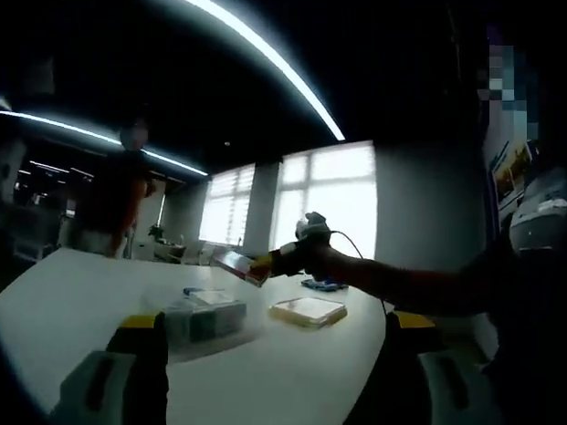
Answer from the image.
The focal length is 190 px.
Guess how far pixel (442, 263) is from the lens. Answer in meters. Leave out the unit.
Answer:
1.700
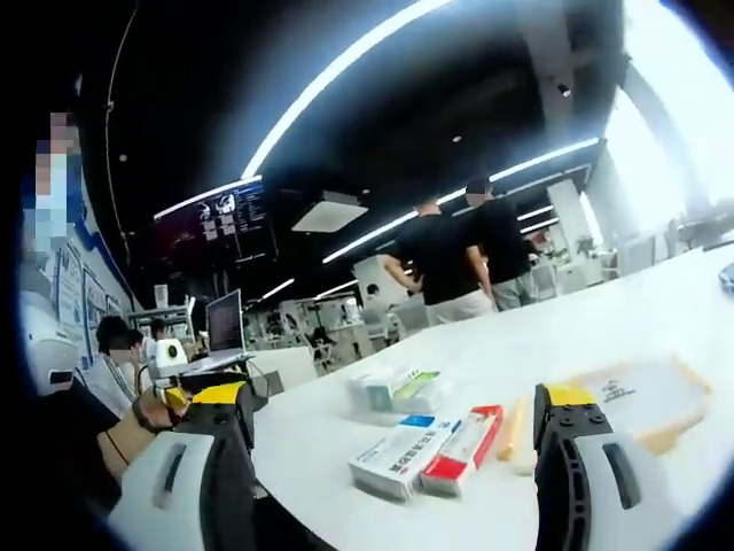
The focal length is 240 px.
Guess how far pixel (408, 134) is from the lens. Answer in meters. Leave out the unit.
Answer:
2.573
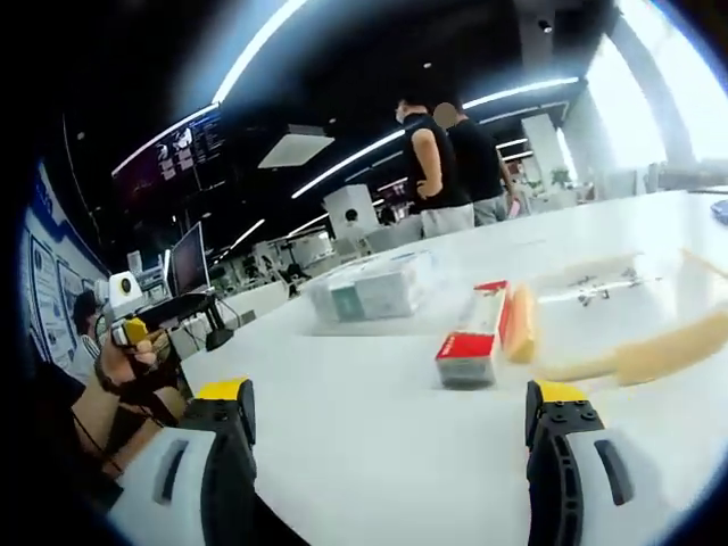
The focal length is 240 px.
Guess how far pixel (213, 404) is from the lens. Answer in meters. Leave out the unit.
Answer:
0.070
